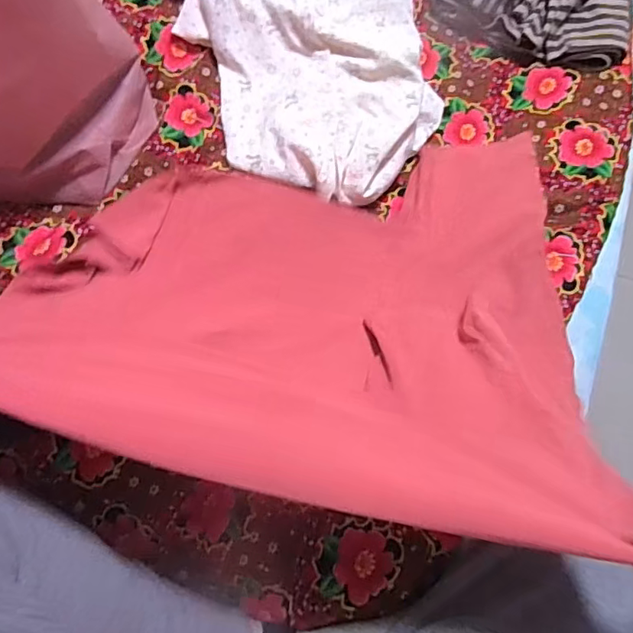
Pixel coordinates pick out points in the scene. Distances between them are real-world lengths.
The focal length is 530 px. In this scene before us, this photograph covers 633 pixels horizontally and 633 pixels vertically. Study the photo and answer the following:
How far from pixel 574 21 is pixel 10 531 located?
2.626 ft

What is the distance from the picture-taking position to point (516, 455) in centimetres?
41.7

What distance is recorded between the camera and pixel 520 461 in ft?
1.35

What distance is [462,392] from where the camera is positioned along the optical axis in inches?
18.70

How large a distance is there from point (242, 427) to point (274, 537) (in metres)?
0.15

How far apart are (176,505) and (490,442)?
306mm

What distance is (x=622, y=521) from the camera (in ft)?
1.20

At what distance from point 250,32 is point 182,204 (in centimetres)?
22.2

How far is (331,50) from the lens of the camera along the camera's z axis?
0.58 metres

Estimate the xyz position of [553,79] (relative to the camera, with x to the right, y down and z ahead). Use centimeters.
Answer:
(29.2, -29.2, 63.3)

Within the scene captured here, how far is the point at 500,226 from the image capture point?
0.59 m

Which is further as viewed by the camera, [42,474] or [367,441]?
[42,474]

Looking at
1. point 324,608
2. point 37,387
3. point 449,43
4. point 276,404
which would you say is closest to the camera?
point 37,387

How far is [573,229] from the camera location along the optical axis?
592mm

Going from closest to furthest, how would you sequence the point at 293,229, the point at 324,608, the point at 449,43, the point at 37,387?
the point at 37,387, the point at 324,608, the point at 293,229, the point at 449,43

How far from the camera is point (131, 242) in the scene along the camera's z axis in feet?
1.87

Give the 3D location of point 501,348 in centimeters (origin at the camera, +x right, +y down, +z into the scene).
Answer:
(17.8, 2.9, 52.4)

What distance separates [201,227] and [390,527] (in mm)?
366

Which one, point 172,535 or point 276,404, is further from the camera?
point 172,535

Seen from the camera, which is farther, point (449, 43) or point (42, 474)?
point (449, 43)

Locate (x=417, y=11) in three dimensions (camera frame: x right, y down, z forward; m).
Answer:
(0.134, -0.406, 0.671)

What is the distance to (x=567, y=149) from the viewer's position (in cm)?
61.1

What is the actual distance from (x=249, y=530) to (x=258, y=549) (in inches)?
0.75
